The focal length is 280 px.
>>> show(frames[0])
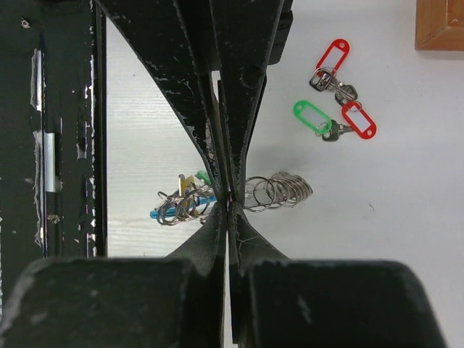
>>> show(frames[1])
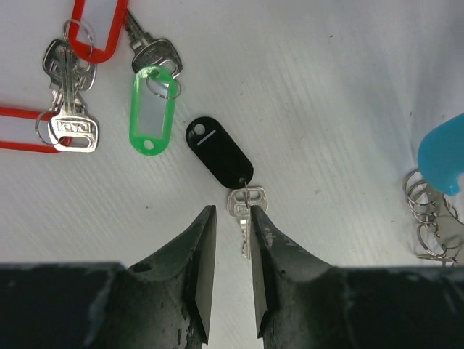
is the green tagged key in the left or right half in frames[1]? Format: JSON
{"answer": "left"}
